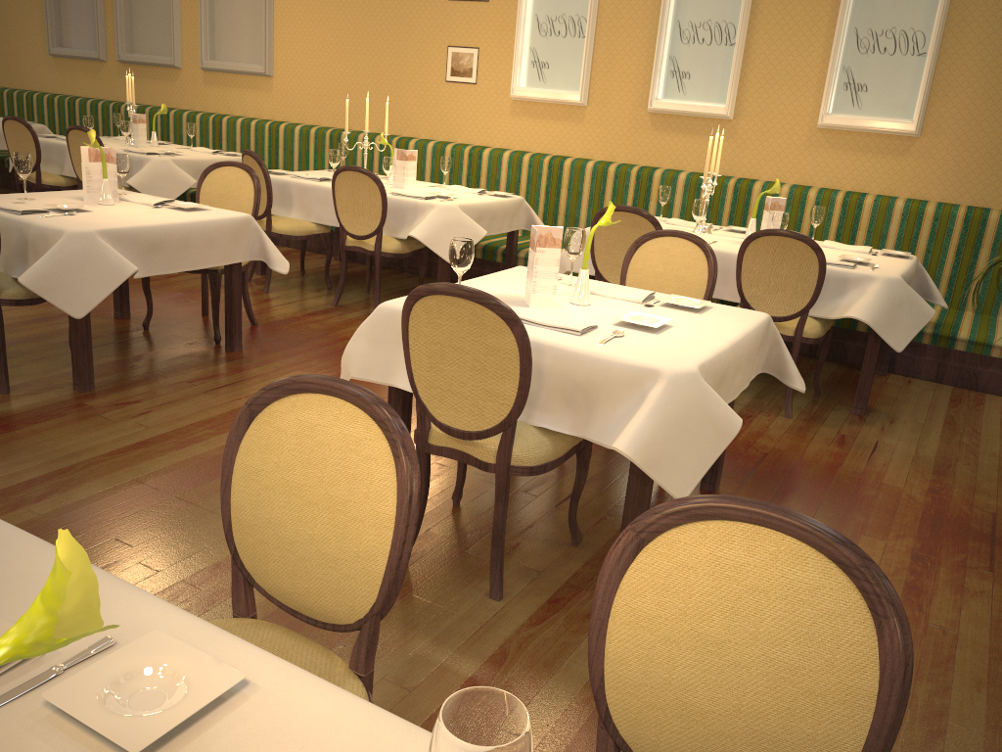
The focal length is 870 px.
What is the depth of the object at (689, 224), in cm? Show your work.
Endpoints: (661, 218), (710, 226)
Physical span: about 32.2 cm
Apparent span = sqrt((710 - 661)^2 + (226 - 218)^2) = 50 px
Distance = focal length * physical span / apparent span = 870 * 32.2 / 50 = 560.3 cm
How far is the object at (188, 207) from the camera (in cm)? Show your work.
Endpoints: (166, 206), (210, 210)
Physical span: about 22.8 cm
Apparent span = sqrt((210 - 166)^2 + (210 - 206)^2) = 44 px
Distance = focal length * physical span / apparent span = 870 * 22.8 / 44 = 450.8 cm
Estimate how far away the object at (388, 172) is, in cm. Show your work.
Endpoints: (387, 155), (387, 188)
Physical span: about 22.7 cm
Apparent span = 188 - 155 = 33 px
Distance = focal length * physical span / apparent span = 870 * 22.7 / 33 = 598.5 cm
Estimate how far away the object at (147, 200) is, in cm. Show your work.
Endpoints: (120, 192), (174, 202)
Physical span: about 29.1 cm
Apparent span = sqrt((174 - 120)^2 + (202 - 192)^2) = 55 px
Distance = focal length * physical span / apparent span = 870 * 29.1 / 55 = 460.3 cm
